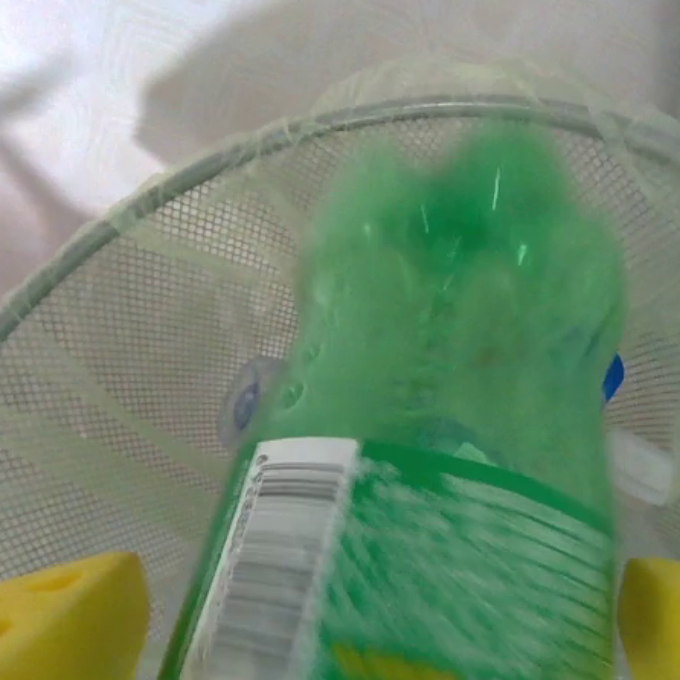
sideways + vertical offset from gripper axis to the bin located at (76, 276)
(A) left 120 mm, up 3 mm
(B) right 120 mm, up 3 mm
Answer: (A)
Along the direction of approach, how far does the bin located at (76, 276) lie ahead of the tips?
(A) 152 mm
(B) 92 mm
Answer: (A)
